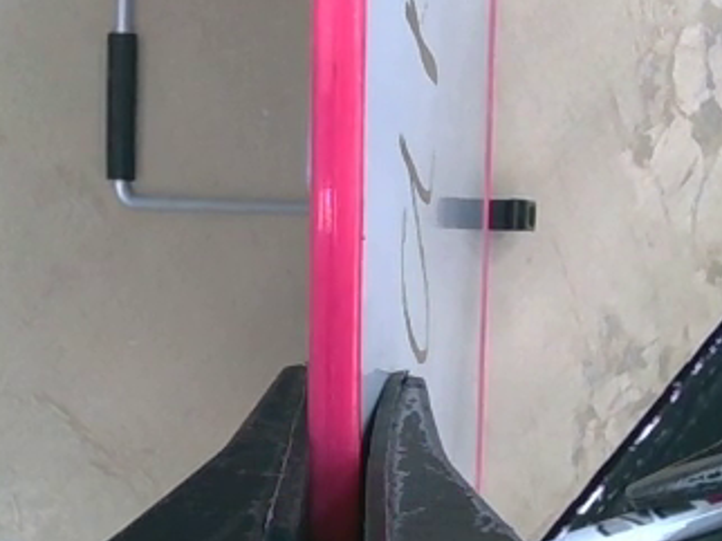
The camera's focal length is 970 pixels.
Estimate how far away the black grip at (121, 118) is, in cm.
34.5
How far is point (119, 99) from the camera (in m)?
0.35
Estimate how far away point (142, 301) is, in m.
0.36
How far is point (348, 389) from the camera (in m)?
0.11
